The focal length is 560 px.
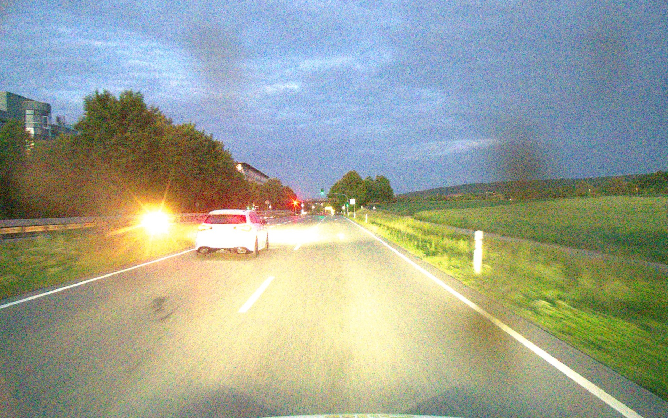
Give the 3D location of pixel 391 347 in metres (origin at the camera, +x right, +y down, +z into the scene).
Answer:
(0.58, 1.48, 6.17)

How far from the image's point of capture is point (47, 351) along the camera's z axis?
587 centimetres

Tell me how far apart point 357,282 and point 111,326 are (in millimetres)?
5498

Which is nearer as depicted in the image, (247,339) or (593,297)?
(247,339)

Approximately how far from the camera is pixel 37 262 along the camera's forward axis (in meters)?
12.1

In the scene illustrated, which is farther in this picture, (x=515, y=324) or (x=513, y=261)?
(x=513, y=261)

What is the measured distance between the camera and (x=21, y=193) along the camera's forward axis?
182 feet

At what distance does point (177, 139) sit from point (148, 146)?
1654 centimetres

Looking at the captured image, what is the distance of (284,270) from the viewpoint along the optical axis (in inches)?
531

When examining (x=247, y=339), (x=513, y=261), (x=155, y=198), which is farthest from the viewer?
(x=155, y=198)

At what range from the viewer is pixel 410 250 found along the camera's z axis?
65.6ft

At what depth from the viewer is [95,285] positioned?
10728 millimetres

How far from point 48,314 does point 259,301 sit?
9.93ft

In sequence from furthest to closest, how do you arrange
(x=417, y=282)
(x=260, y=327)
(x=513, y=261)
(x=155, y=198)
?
(x=155, y=198)
(x=513, y=261)
(x=417, y=282)
(x=260, y=327)

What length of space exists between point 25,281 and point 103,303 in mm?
2721

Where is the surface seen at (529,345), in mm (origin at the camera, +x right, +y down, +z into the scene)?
(2136, 1500, 6316)

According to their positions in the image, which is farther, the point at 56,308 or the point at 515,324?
the point at 56,308

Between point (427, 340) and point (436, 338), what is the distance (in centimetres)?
15

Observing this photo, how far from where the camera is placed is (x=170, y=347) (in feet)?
19.9

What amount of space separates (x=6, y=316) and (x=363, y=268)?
27.1ft

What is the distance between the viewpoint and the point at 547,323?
7528 millimetres

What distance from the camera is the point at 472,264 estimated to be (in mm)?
14384

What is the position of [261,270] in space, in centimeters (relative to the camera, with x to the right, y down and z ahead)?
(-185, 148, 1336)
